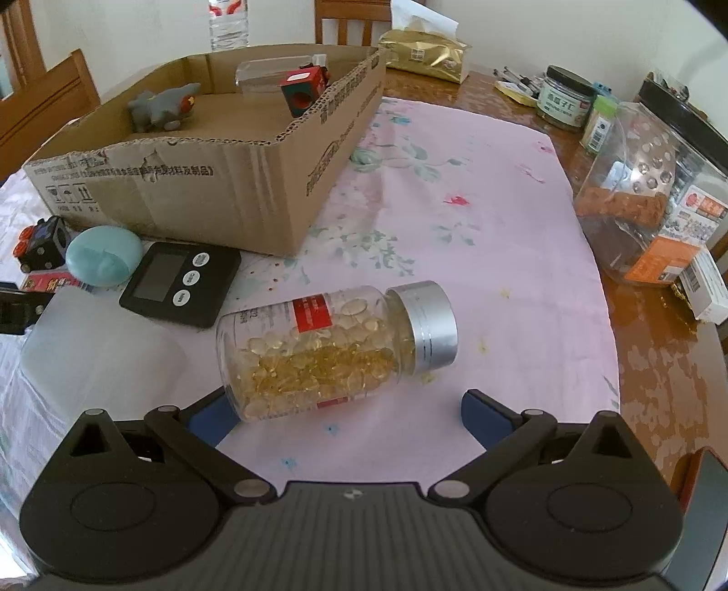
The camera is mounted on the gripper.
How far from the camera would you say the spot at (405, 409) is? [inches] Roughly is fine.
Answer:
6 in
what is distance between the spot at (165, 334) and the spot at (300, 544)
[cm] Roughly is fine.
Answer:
16 cm
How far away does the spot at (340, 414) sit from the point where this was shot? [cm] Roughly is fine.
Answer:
15 cm
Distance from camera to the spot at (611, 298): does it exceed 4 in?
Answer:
yes
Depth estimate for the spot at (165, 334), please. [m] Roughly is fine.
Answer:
0.17 m
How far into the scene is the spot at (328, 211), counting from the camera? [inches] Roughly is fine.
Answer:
9 in
